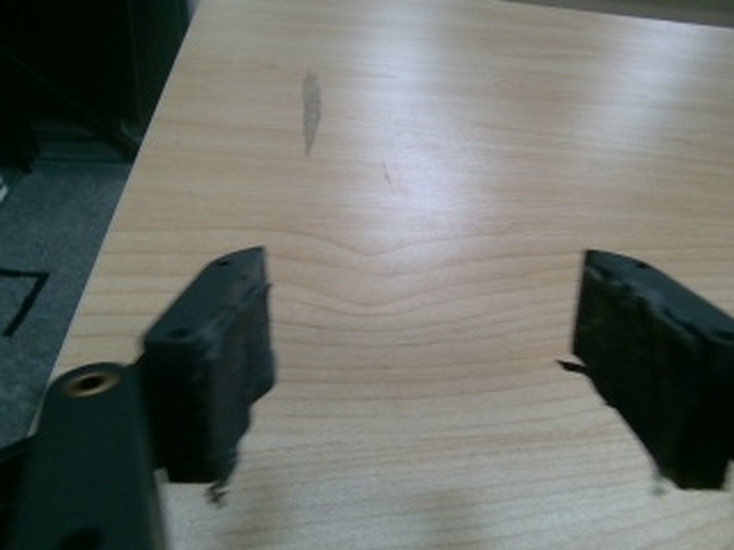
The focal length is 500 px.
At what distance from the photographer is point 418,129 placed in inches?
10.02

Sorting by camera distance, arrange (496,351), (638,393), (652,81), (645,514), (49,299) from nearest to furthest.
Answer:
(638,393), (645,514), (496,351), (652,81), (49,299)

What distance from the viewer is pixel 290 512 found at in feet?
0.386

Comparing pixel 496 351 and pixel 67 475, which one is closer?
pixel 67 475

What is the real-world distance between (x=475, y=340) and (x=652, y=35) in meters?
0.422

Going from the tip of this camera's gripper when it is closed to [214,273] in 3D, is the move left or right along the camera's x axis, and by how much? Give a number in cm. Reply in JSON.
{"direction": "left", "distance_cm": 3.8}

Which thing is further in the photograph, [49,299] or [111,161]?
[111,161]

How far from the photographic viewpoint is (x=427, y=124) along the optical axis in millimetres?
260

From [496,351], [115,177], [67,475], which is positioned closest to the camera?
[67,475]

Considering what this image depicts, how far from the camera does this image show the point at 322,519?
11.8 centimetres

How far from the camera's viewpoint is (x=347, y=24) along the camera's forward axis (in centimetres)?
34.6

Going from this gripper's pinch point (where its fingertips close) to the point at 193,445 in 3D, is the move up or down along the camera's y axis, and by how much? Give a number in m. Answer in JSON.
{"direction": "down", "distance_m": 0.023}

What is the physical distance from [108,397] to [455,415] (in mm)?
99

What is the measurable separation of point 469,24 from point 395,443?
35.5cm

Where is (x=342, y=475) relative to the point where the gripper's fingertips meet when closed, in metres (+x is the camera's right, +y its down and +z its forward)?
(-0.018, 0.049, 0.014)

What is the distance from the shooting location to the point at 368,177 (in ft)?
0.716

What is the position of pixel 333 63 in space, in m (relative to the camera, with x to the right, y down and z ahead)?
(-0.020, -0.127, 0.298)

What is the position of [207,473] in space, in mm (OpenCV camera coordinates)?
(-24, 29, 74)

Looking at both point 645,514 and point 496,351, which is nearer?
point 645,514

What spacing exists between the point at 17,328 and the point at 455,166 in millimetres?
967

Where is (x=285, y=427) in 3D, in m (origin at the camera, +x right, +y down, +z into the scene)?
(-0.022, 0.040, 0.132)

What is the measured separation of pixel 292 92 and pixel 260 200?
0.094 meters

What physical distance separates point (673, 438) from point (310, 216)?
145mm

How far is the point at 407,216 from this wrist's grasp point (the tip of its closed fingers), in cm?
9.5

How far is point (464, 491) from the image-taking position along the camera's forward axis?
12.6 centimetres

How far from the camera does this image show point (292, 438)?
0.428ft

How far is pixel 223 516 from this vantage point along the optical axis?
4.53 inches
